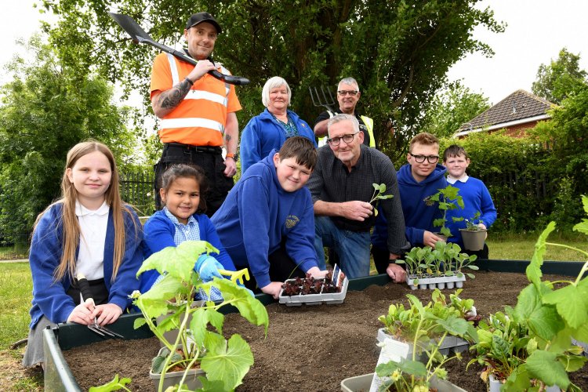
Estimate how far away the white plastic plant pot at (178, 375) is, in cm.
119.0
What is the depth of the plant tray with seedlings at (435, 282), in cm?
275.0
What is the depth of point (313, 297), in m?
2.352
